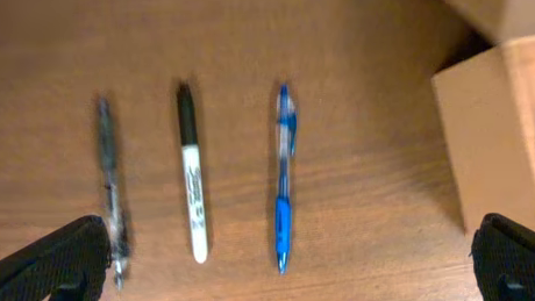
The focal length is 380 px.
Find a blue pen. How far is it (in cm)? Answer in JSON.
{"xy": [282, 177], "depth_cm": 29.3}
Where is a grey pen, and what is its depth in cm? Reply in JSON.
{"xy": [108, 177], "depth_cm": 28.8}
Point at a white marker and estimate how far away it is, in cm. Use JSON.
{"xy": [191, 171], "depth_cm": 28.3}
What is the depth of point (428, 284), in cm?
29.4
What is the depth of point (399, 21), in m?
0.319
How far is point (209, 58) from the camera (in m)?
0.307
